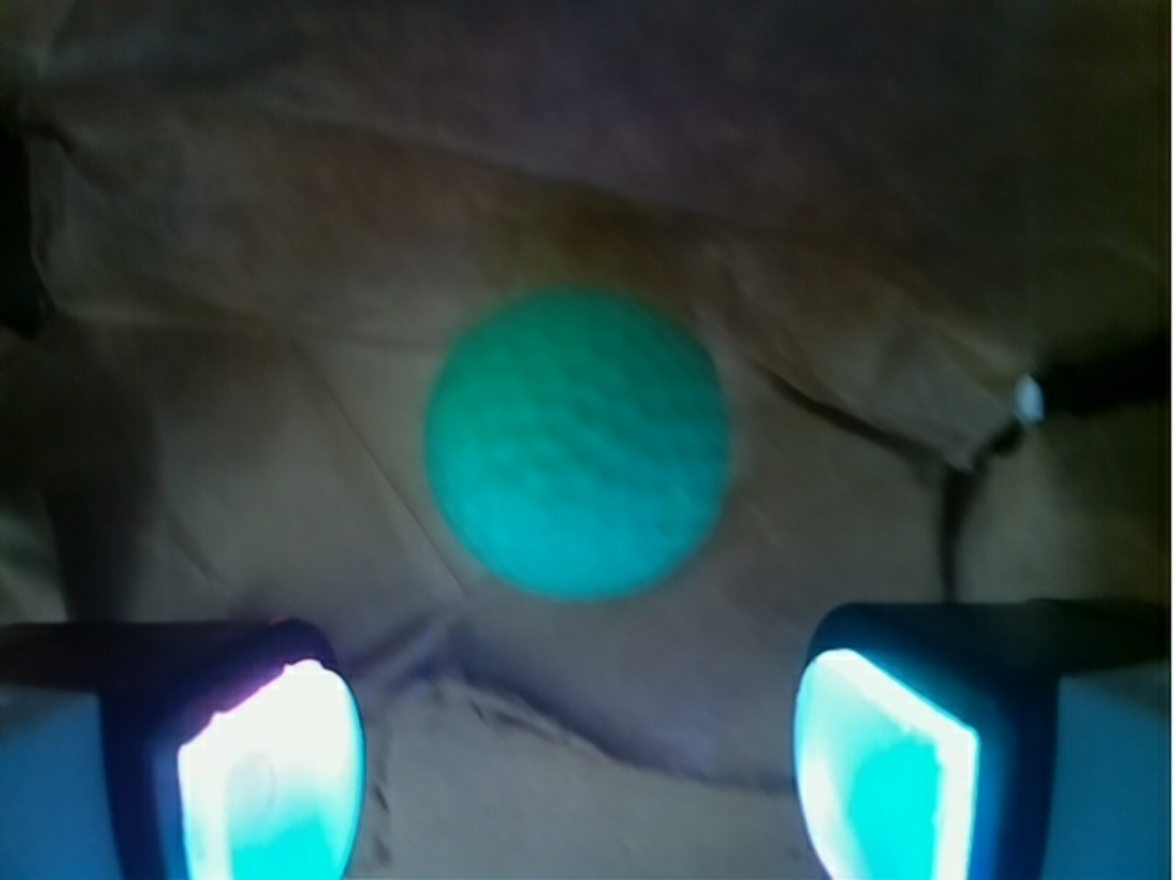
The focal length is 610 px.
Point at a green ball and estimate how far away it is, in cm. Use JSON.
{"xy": [578, 444], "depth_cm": 6.5}
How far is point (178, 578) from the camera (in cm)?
8.8
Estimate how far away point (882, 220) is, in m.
0.071
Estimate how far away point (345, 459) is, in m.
0.098
